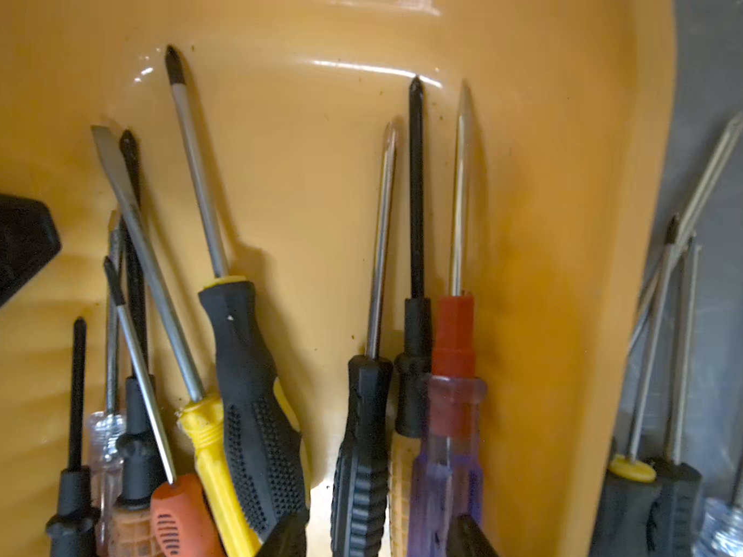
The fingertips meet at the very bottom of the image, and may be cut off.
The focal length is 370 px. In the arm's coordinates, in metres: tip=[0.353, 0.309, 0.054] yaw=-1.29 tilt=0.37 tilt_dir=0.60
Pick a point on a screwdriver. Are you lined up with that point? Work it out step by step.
Screwdriver: at (360, 475)
Going straight down, the gripper lands at: (373, 492)
Error right in the image ≈ -0.004 m
Error up in the image ≈ 0.004 m
Image right, in the arm's axes = (cos(yaw), sin(yaw)) = (cos(-1.29), sin(-1.29)) = (0.277, -0.961)
Image up, in the arm's axes = (-sin(yaw), cos(yaw)) = (0.961, 0.277)
Move = error right × image right + error up × image up = -0.004 × (0.277, -0.961) + 0.004 × (0.961, 0.277) = (0.003, 0.005) m
New position = tip + move = (0.353, 0.309) + (0.003, 0.005) = (0.356, 0.314) m
Length of the move = √(0.003² + 0.005²) = 0.006 m
Lined up (within 0.02 m)? 0.006 < 0.02, so yes
